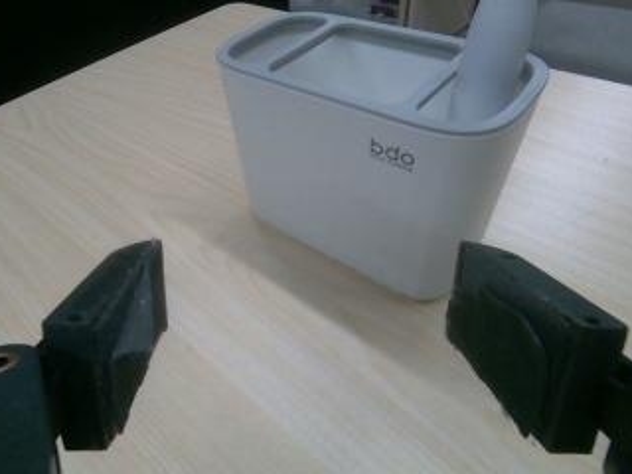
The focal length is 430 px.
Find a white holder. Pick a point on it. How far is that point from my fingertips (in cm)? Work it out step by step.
Where the fingertips would meet: at (301, 261), depth ≈ 11.2 cm
White holder: at (364, 188), depth ≈ 20.2 cm
Ahead = object depth − fingertip depth = 20.2 − 11.2 = 9.0 cm
Right of the fingertips ≈ 3.7 cm
Down from the fingertips ≈ -2.9 cm
Total distance = √(ahead² + right² + down²) = √(9.0² + 3.7² + (-2.9)²) = 10.2 cm
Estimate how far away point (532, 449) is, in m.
0.184
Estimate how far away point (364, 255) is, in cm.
23.7
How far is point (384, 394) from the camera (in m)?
0.206
